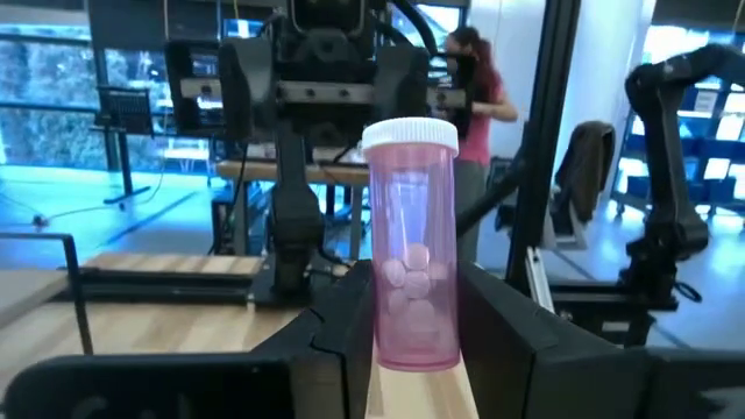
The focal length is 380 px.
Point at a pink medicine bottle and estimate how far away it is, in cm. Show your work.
Position in the image: (410, 144)
Opposite edges: (409, 118), (411, 370)
Span in the image = sqrt((411 - 409)**2 + (370 - 118)**2) = 252 px
True span ~ 6.3 cm
Depth = focal length * true span / span in the image = 380 * 6.3 / 252 = 9.5 cm
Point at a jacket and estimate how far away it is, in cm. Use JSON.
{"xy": [580, 178], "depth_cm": 234.3}
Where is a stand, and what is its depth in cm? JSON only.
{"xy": [122, 118], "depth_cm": 369.1}
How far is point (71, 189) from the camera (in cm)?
378.2
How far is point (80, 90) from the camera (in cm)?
384.2
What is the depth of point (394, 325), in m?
0.09
